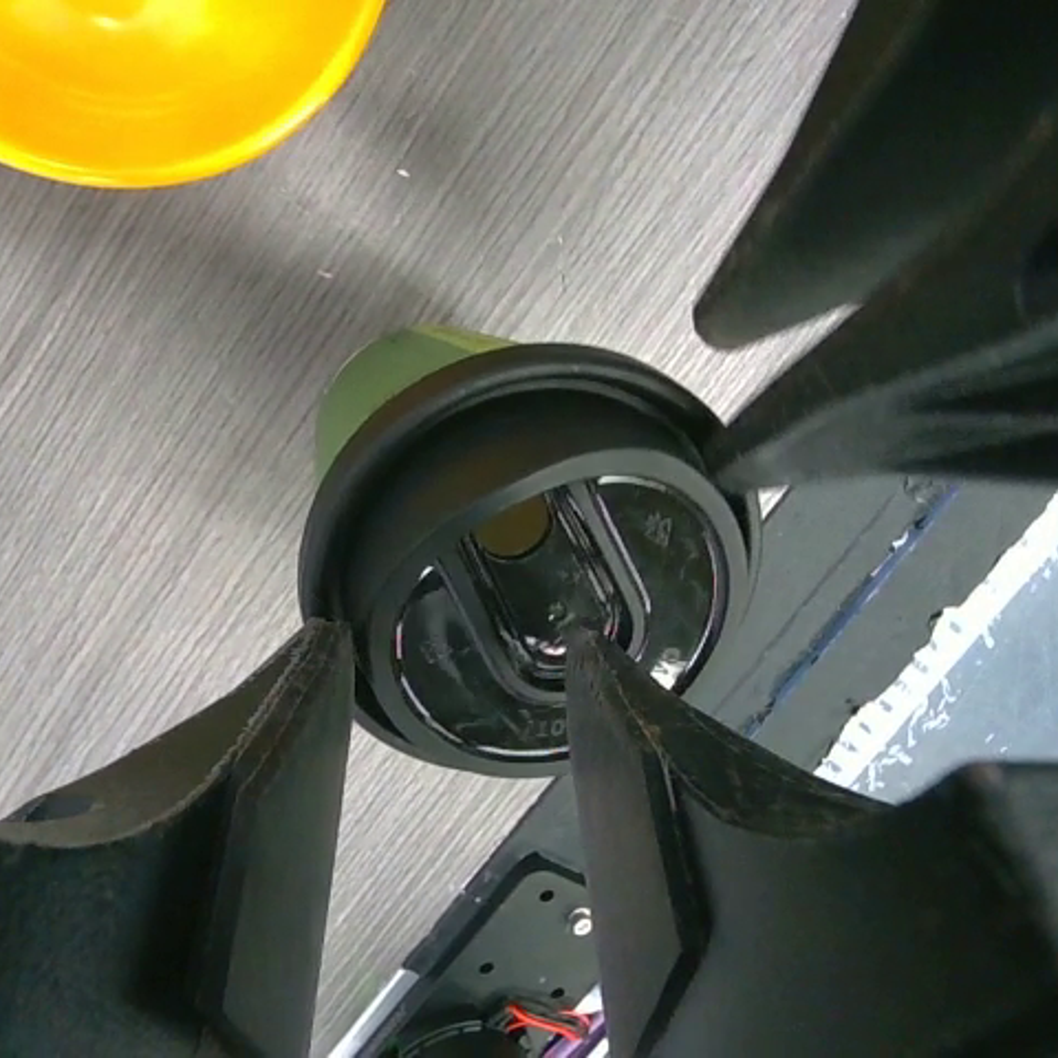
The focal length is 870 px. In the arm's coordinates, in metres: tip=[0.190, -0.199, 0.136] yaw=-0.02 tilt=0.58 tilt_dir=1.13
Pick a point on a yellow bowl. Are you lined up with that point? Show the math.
Yellow bowl: pixel (109, 93)
Going straight down, the gripper lands at: (456, 639)
Offset right in the picture ≈ -0.053 m
Offset up in the picture ≈ 0.093 m
Picture right, in the arm's axes = (cos(yaw), sin(yaw)) = (cos(-0.02), sin(-0.02)) = (1.000, -0.020)
Picture up, in the arm's axes = (-sin(yaw), cos(yaw)) = (0.020, 1.000)
Move = offset right × picture right + offset up × picture up = -0.053 × (1.000, -0.020) + 0.093 × (0.020, 1.000) = (-0.051, 0.094) m
Target = tip + move = (0.190, -0.199) + (-0.051, 0.094) = (0.139, -0.105) m
Distance to move = √((-0.051)² + 0.094²) = 0.107 m
Lined up (within 0.02 m)? 0.107 ≥ 0.02, so no
